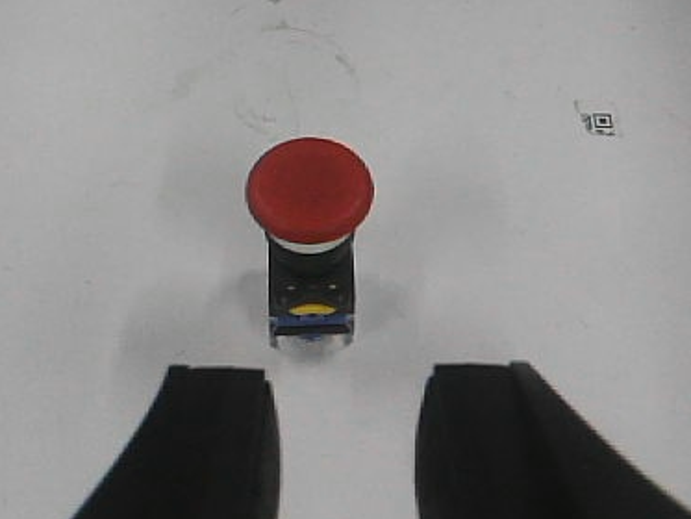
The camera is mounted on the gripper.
**Question:** What's the red button @ (310, 189)'s width? Answer in a sentence.
**Answer:** It measures about 0.037 m.

**Question:** Checking: how far is the red button @ (310, 189) from my camera right now? Tell me briefly.
**Answer:** Maybe 0.272 m.

